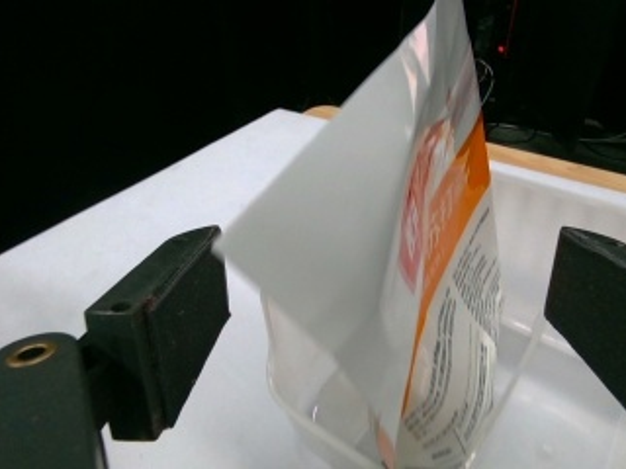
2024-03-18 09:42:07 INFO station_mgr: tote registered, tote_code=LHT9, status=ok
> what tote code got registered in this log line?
LHT9
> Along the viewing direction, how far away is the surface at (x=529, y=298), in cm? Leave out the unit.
21.8
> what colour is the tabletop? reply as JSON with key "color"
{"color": "white"}
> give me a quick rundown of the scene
A white packet with an orange band and printed text stands upright between two dark gripper fingers, with a clear plastic container around its base. There's a pale table on the left, a whitish bin on the right, and a dark background with a small red light.
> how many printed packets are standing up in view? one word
One
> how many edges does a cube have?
12 edges
